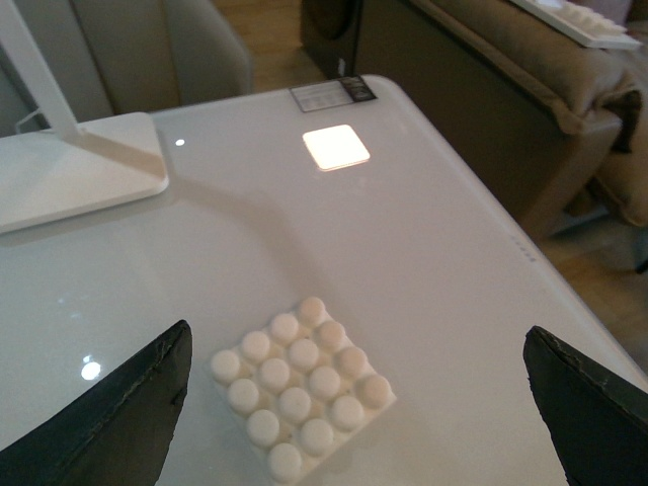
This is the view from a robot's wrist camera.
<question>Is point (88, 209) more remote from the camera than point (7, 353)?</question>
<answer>yes</answer>
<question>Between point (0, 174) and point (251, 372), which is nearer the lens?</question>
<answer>point (251, 372)</answer>
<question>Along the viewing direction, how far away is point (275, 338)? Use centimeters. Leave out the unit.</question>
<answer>39.6</answer>
